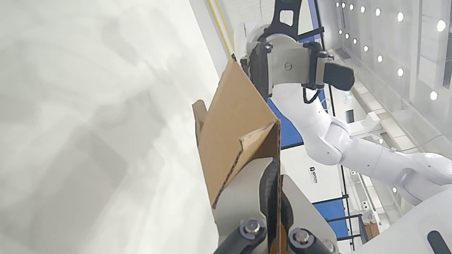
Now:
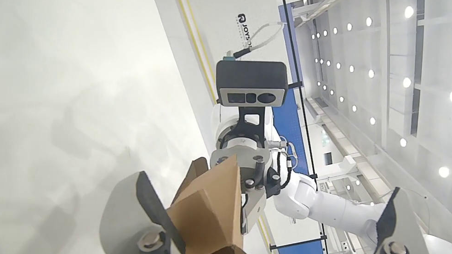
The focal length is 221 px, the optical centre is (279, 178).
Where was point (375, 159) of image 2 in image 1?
[401, 115]
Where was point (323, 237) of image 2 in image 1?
[345, 196]
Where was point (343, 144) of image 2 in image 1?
[366, 100]
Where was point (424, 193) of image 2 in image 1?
out of view
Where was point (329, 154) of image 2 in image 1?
[351, 112]
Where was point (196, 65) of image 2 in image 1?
[207, 16]
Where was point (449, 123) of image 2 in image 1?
out of view
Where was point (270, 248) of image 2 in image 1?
hidden
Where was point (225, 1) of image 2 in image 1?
out of view
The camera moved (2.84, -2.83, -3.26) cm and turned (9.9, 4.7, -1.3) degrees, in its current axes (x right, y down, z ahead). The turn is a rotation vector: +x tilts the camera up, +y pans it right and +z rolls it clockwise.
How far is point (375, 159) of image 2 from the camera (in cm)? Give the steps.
In image 1: (401, 115)
Lens distortion: small
Without the rotation = (401, 115) rotated by (-9.9, -4.7, 1.3) degrees = (376, 159)
Parallax in x = 376 - 375 = 1 px, too small to triangulate
Depth by eye ≈ 641.0 cm
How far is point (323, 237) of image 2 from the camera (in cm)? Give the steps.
In image 1: (345, 196)
Lens distortion: small
Without the rotation = (345, 196) rotated by (-9.9, -4.7, 1.3) degrees = (326, 236)
Parallax in x = 326 - 323 = 3 px, too small to triangulate
Depth by eye ≈ 385.7 cm
